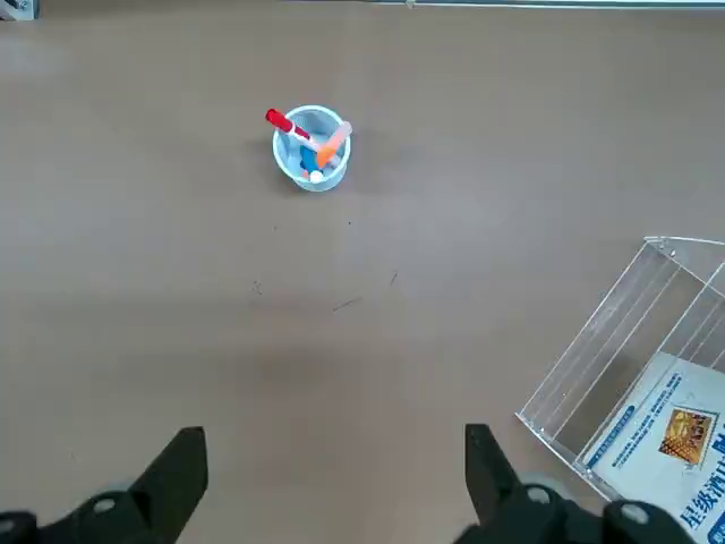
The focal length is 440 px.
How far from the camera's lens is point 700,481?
0.42 meters

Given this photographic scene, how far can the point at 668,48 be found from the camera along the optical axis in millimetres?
602

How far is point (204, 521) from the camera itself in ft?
2.06

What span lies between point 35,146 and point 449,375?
25.92 inches

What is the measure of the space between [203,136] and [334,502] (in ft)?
1.80

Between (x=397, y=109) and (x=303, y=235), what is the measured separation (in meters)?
0.22

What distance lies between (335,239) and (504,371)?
0.991ft

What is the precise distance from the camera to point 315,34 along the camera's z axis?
599mm

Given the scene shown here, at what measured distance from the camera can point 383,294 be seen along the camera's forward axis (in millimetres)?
615

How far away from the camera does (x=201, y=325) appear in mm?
615

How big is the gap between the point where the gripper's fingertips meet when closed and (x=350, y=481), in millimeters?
530

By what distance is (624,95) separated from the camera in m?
0.60

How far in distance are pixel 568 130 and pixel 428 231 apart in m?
0.24

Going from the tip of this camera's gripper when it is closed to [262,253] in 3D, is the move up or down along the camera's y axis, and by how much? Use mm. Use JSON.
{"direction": "up", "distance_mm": 83}

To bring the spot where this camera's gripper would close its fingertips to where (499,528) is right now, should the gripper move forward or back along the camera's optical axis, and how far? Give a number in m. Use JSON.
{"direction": "back", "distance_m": 0.074}

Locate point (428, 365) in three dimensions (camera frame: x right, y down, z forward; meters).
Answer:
(0.091, 0.129, 0.620)

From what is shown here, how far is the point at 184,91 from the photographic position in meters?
0.60

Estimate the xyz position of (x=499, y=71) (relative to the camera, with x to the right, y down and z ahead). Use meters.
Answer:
(0.186, -0.279, 0.603)

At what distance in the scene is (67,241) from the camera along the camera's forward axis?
60.8 cm

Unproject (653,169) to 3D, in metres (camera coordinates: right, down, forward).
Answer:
(0.405, -0.146, 0.609)

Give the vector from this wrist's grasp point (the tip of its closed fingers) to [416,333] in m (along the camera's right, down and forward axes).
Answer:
(0.082, 0.029, 0.462)

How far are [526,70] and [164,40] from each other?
50.0 centimetres
